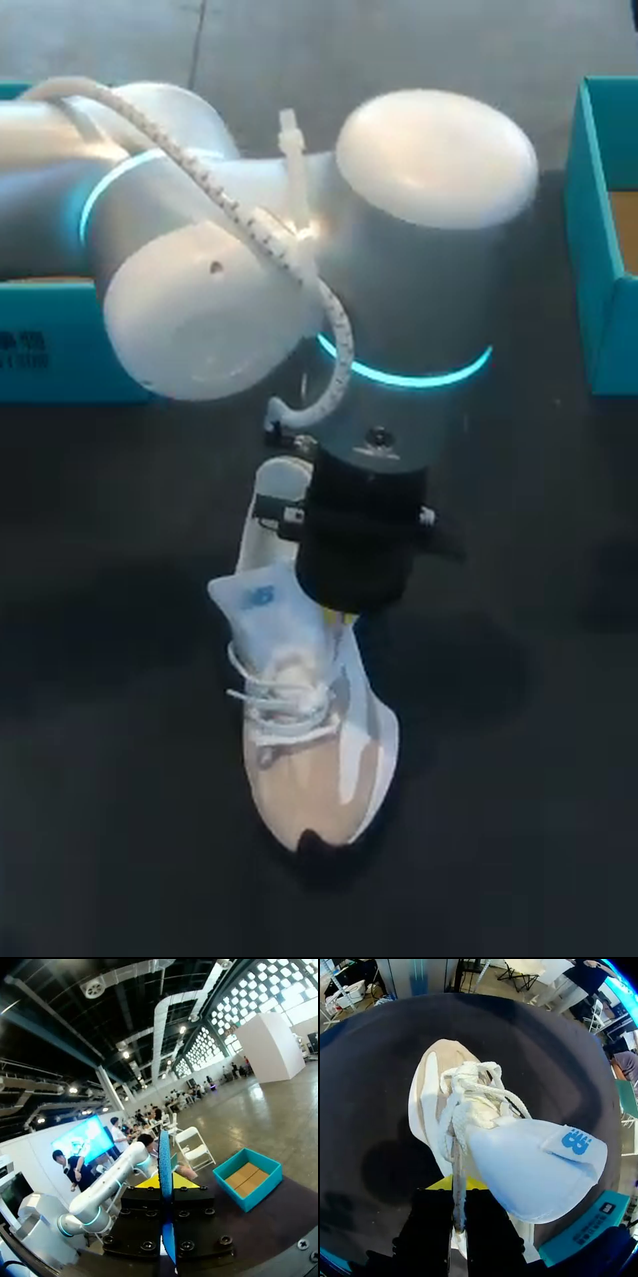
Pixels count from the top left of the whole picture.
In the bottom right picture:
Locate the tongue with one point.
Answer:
(532, 1164)

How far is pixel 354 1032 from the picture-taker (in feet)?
0.525

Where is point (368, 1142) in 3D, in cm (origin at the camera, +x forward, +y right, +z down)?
(16.0, -16.3, 3.6)

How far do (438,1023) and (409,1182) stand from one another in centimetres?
27.7

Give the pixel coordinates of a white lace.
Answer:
[458, 1177]

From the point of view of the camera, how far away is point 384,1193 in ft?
0.515

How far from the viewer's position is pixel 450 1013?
0.217 meters

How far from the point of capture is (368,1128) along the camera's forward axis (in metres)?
0.162

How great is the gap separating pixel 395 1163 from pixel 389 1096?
0.101m

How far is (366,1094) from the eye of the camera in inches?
6.50

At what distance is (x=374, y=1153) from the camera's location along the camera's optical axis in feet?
0.528

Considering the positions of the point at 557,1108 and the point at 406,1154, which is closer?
the point at 406,1154

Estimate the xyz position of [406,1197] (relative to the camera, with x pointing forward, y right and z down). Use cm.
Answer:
(16.7, -10.5, 12.2)

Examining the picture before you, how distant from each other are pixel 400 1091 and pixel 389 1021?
161 millimetres

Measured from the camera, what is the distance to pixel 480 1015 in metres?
0.233

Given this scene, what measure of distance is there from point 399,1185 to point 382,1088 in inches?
5.94

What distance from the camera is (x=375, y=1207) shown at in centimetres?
14.8

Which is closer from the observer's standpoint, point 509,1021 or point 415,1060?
point 415,1060

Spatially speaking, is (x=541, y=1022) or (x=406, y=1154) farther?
(x=541, y=1022)
